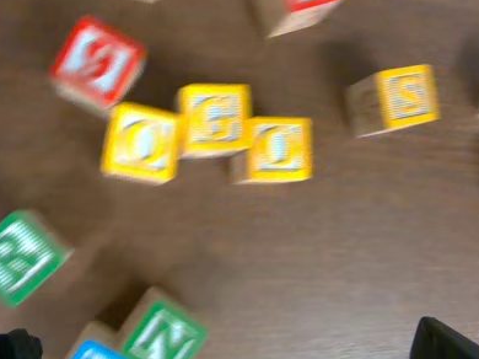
<question>What would you say the width of the yellow cube at <140, 150> is? Measure in centimeters. Return JSON.</question>
<answer>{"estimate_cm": 3.2}</answer>
